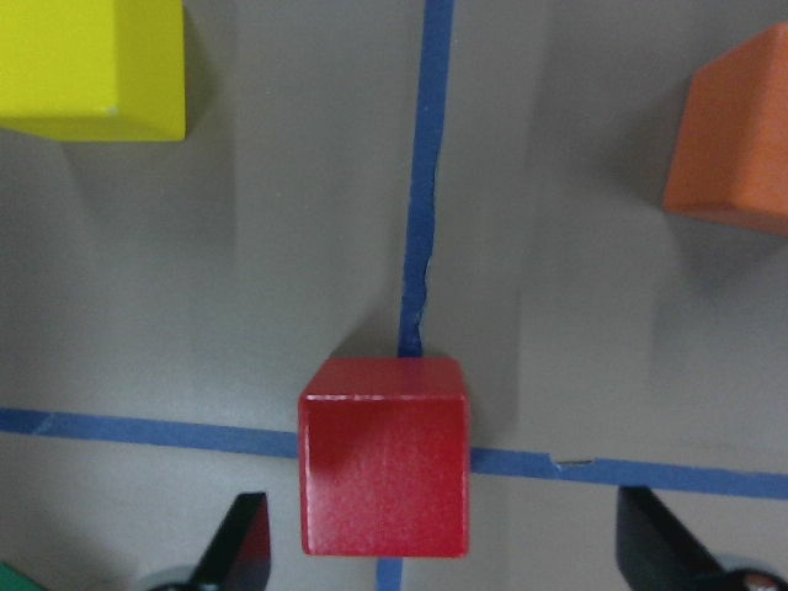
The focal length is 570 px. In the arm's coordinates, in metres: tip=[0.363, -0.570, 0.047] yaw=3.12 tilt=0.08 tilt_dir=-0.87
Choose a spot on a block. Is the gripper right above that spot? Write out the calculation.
Block: at (384, 457)
Where the gripper would land: (438, 492)
Error right in the image ≈ -0.015 m
Error up in the image ≈ 0.011 m
Image right, in the arm's axes = (cos(yaw), sin(yaw)) = (cos(3.12), sin(3.12)) = (-1.000, 0.022)
Image up, in the arm's axes = (-sin(yaw), cos(yaw)) = (-0.022, -1.000)
Move = error right · image right + error up · image up = -0.015 · (-1.000, 0.022) + 0.011 · (-0.022, -1.000) = (0.015, -0.011) m
New position = tip + move = (0.363, -0.570) + (0.015, -0.011) = (0.378, -0.581) m
Distance to move = √(0.015² + (-0.011)²) = 0.019 m
Lined up (within 0.02 m)? 0.019 < 0.02, so yes
